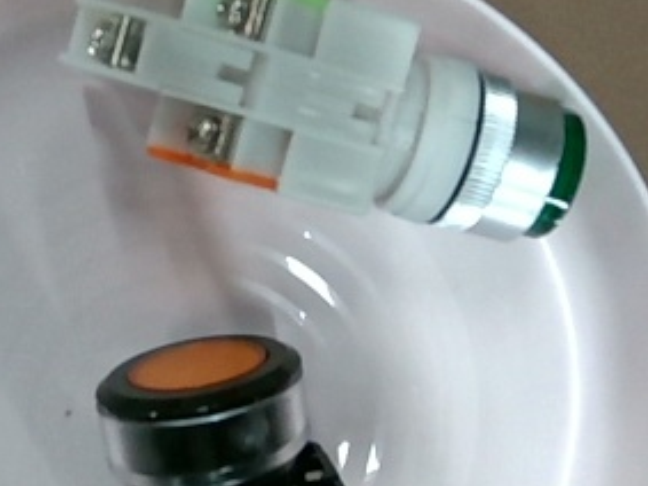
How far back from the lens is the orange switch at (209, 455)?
Around 13.7 centimeters.
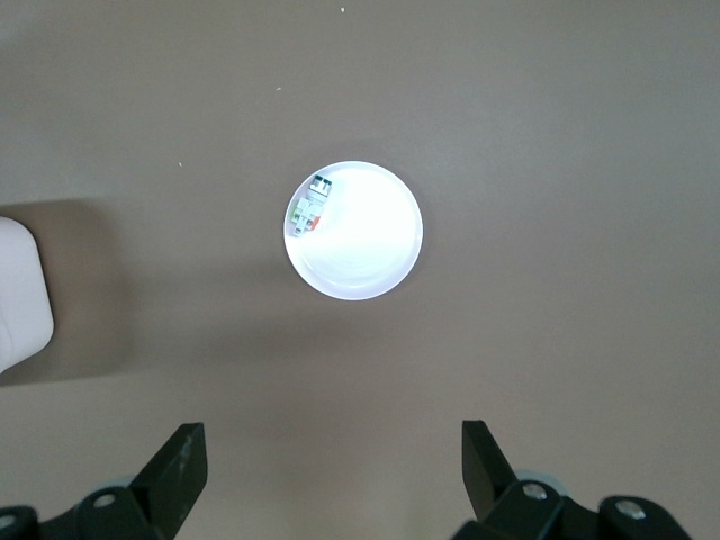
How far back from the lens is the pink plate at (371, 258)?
Around 59.6 centimeters.
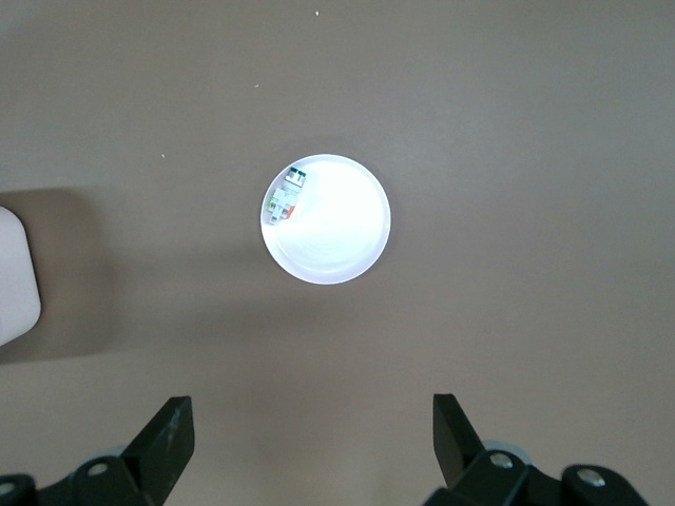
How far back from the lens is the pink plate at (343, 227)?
Around 59.2 centimeters.
